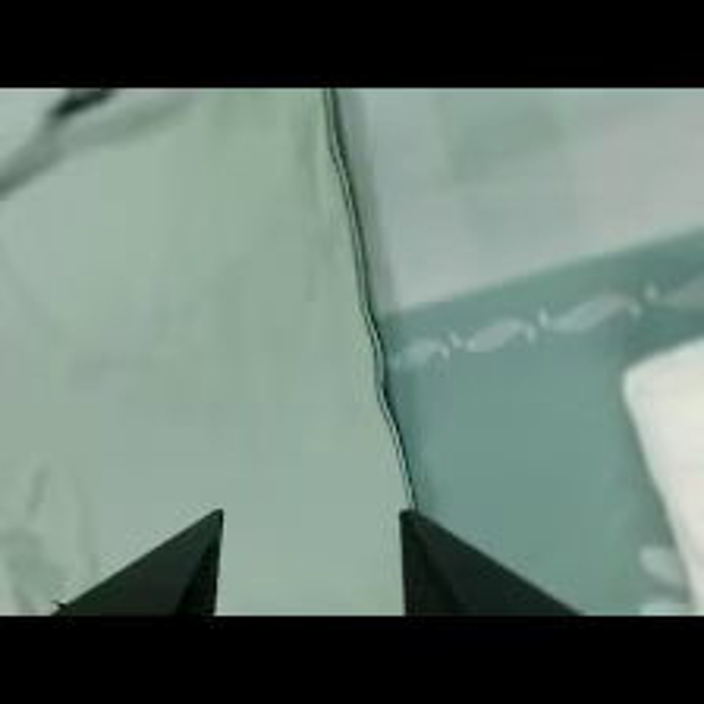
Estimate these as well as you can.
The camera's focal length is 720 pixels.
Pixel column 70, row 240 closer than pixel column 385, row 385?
Nope.

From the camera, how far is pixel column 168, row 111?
14.6 inches.

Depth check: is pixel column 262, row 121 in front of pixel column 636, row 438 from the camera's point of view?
Nope.

